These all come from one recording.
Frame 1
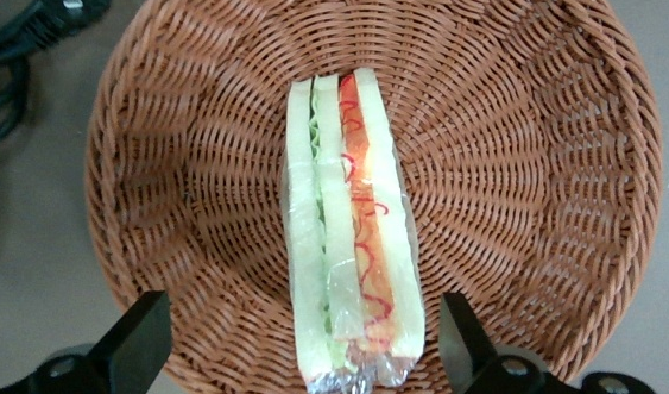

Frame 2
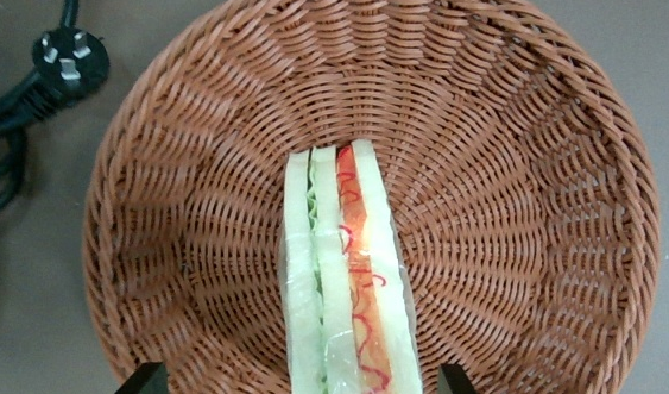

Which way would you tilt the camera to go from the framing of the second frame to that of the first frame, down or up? Down.
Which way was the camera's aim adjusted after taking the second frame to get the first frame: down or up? Down.
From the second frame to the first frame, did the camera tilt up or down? Down.
